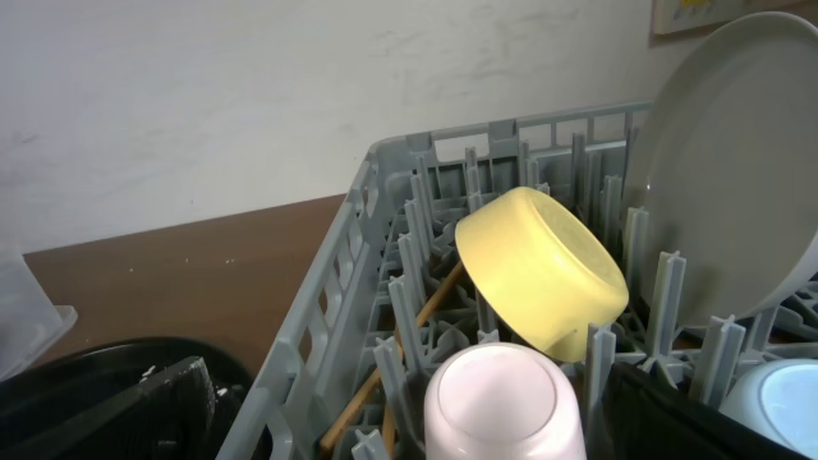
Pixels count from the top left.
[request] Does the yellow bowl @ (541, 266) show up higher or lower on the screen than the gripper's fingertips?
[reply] The yellow bowl @ (541, 266) is higher in the image.
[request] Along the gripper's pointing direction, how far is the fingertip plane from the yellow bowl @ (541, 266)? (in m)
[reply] About 0.129 m.
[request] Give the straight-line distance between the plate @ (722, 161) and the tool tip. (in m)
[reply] Something like 0.284 m.
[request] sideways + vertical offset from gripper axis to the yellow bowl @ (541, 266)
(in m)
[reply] Move the gripper 0.074 m to the right and 0.043 m down.
